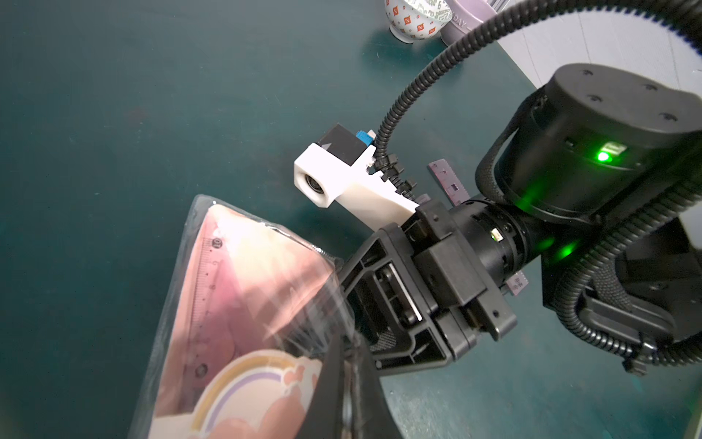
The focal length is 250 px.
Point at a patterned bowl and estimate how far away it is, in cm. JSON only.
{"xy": [418, 19], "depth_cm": 36.6}
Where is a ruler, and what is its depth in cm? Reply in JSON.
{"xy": [440, 168], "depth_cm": 29.8}
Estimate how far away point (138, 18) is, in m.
0.235
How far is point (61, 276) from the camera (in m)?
0.136
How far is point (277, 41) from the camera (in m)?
0.295
